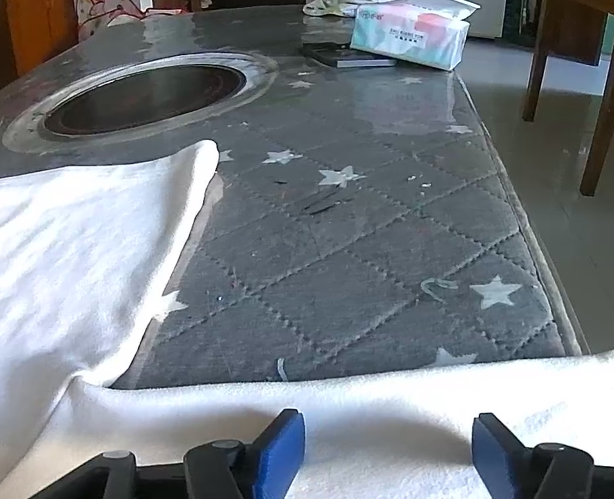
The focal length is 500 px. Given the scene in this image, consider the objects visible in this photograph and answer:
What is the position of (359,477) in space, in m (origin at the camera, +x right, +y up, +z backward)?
(0.016, -0.075, -0.151)

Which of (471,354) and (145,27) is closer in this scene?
(471,354)

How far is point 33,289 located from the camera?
237mm

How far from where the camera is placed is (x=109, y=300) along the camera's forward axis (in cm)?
22.2

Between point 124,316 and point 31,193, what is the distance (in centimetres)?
17.7

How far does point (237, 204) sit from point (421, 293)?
5.07 inches

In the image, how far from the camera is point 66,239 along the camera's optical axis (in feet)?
0.891

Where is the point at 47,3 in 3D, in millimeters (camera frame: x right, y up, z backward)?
(-1934, 1800, -2948)

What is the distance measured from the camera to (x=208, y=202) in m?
0.303

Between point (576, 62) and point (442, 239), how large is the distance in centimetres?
387.3

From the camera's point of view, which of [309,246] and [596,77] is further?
[596,77]

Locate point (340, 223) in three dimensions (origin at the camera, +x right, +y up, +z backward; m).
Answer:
(0.018, 0.014, -0.274)

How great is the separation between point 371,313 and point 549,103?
2669mm

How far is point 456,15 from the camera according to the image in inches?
19.61

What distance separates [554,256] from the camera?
1.318 m

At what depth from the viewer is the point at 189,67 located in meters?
0.596

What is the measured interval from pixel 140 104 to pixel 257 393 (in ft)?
1.347

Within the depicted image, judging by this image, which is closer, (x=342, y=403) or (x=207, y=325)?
(x=342, y=403)

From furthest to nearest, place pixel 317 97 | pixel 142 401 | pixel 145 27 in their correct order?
pixel 145 27 → pixel 317 97 → pixel 142 401

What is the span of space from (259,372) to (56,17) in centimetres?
388.5

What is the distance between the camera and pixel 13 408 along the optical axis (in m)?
0.173

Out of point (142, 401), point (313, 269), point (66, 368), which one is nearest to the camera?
point (142, 401)

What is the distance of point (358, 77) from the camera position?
505mm
